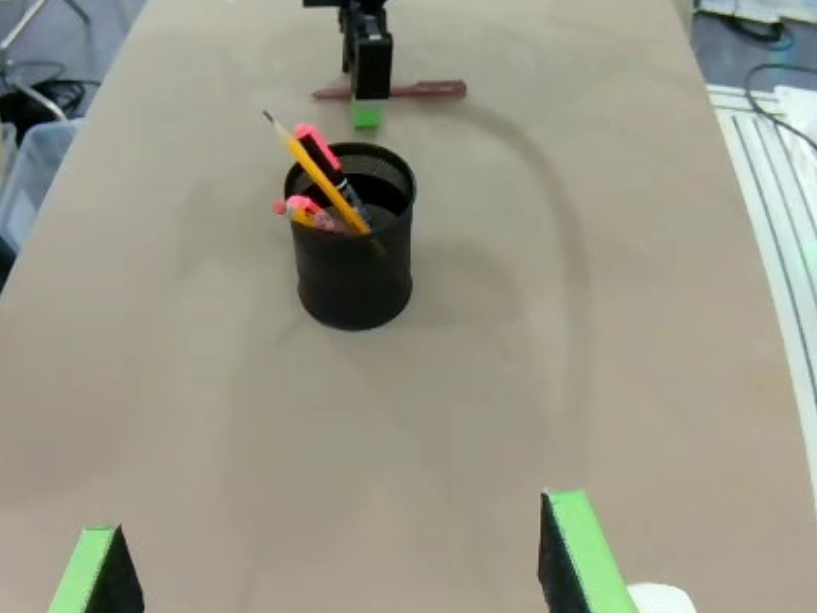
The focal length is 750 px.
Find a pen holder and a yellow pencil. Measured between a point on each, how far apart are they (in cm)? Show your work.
Pen holder: pixel (355, 283), depth ~ 47.6 cm
Yellow pencil: pixel (347, 211), depth ~ 44.9 cm
Difference in the image plane ~ 4.3 cm
Depth difference = 47.6 - 44.9 = 2.7 cm
Total distance = sqrt(difference in the image plane**2 + depth difference**2) = sqrt(4.3**2 + 2.7**2) = 5.1 cm
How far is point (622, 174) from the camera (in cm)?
58.8
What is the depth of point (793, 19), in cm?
231.3
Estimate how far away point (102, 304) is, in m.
0.55
